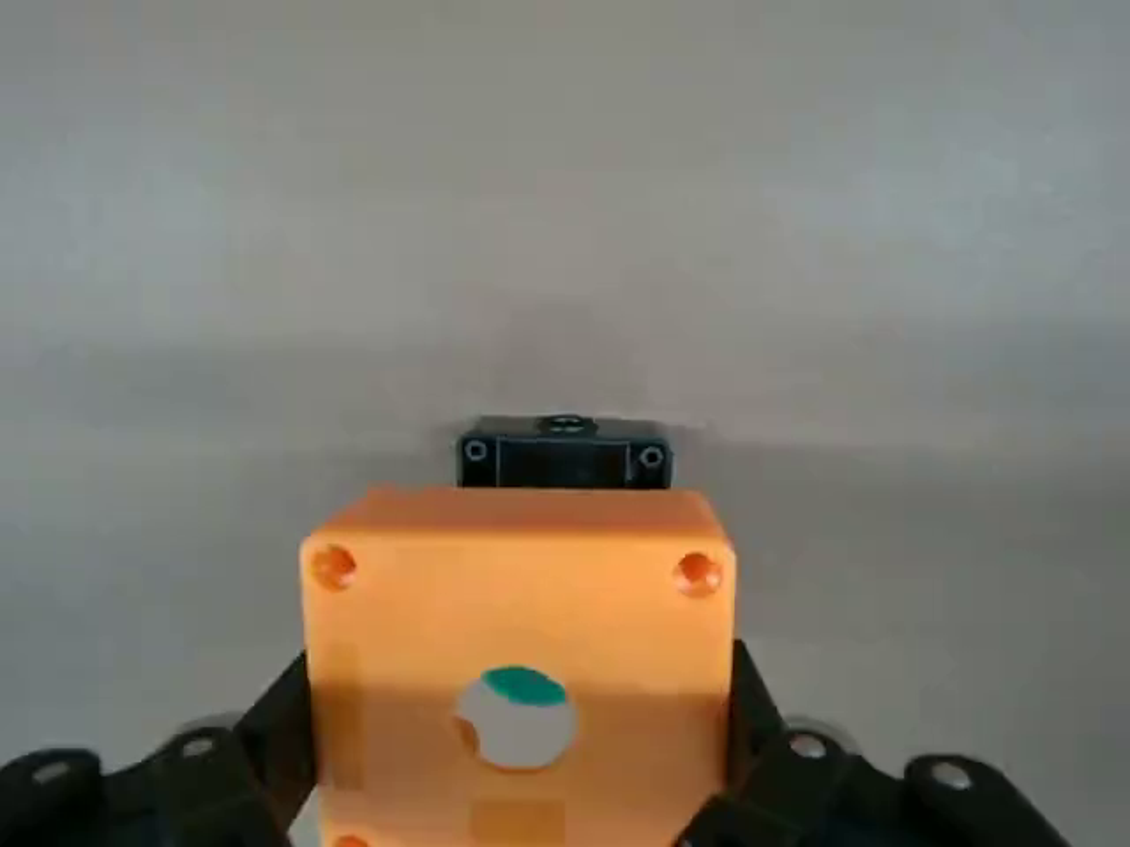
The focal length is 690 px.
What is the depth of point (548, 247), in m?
0.239
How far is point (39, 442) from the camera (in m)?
0.262
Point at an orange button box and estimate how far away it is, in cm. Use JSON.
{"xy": [516, 664], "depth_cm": 12.0}
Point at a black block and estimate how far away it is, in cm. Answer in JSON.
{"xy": [564, 454], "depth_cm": 22.0}
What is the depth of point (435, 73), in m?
0.230
